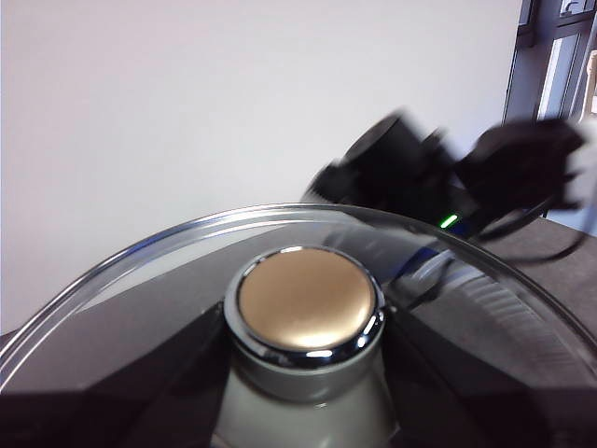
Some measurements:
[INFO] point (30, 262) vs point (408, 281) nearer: Point (408, 281)
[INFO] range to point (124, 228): 821 millimetres
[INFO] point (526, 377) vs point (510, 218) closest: Point (526, 377)
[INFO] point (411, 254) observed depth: 192 millimetres
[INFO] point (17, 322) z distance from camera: 750 millimetres
